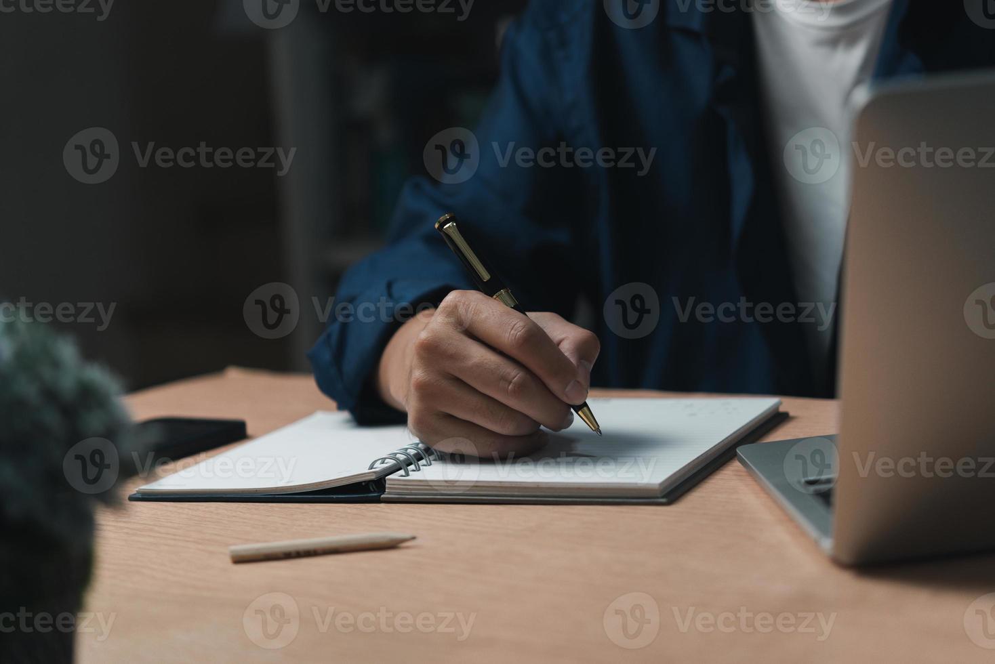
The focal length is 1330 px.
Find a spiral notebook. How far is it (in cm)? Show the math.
Position in the image: (423, 472)
Endpoints: (129, 497), (781, 417)
Span in pixels = sqrt((781 - 129)^2 + (497 - 417)^2) = 657 px
True span: about 32.8 cm
Distance from the camera = focal length * true span / span in pixels = 1330 * 32.8 / 657 = 66.4 cm
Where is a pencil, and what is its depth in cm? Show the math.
Position in the image: (316, 547)
Endpoints: (228, 553), (413, 536)
Span in pixels = sqrt((413 - 228)^2 + (553 - 536)^2) = 186 px
True span: about 7.9 cm
Distance from the camera = focal length * true span / span in pixels = 1330 * 7.9 / 186 = 56.5 cm
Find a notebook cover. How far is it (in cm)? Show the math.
Position in the image: (659, 500)
Endpoints: (381, 500), (787, 417)
Span in pixels = sqrt((787 - 381)^2 + (500 - 417)^2) = 414 px
True span: about 20.4 cm
Distance from the camera = focal length * true span / span in pixels = 1330 * 20.4 / 414 = 65.5 cm
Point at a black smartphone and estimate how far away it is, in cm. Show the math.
Position in the image: (188, 436)
Endpoints: (140, 438), (245, 431)
Span in pixels = sqrt((245 - 140)^2 + (438 - 431)^2) = 105 px
True span: about 6.1 cm
Distance from the camera = focal length * true span / span in pixels = 1330 * 6.1 / 105 = 77.3 cm
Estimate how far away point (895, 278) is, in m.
0.495
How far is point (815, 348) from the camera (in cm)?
100.8
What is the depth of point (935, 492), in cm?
52.1
